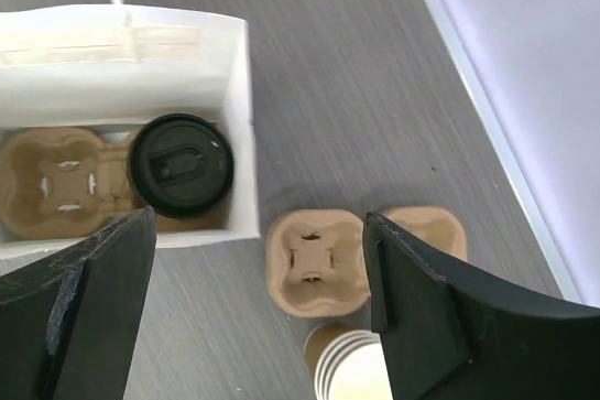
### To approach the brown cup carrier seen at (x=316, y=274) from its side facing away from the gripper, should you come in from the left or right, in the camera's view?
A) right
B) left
A

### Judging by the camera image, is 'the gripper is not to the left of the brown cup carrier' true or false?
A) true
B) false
B

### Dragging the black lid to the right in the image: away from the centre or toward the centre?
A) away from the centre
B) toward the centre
B

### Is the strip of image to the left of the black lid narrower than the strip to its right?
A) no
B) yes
B

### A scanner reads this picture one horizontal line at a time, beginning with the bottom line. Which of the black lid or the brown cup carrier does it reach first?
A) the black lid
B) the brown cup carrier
B

